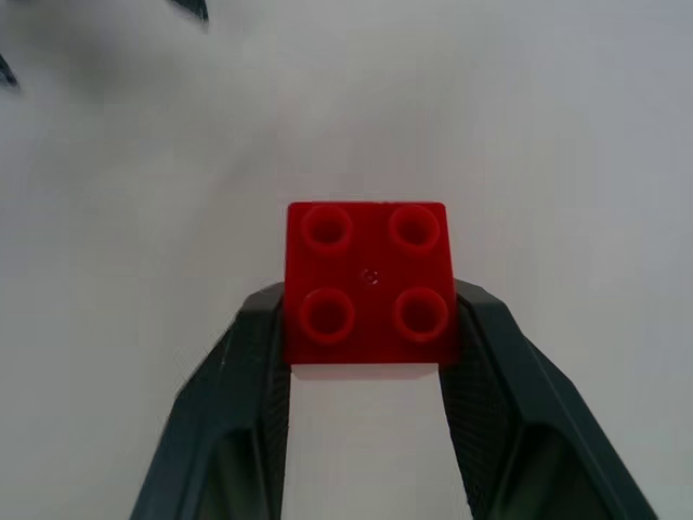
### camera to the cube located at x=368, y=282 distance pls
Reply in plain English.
Around 7.9cm.

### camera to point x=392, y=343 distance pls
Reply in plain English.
Around 7.6cm.

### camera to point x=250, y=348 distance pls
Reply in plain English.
Around 6.6cm.

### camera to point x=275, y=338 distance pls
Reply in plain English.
Around 6.9cm.

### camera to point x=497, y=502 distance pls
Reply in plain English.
Around 6.5cm.

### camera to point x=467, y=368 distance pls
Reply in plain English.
Around 7.2cm.

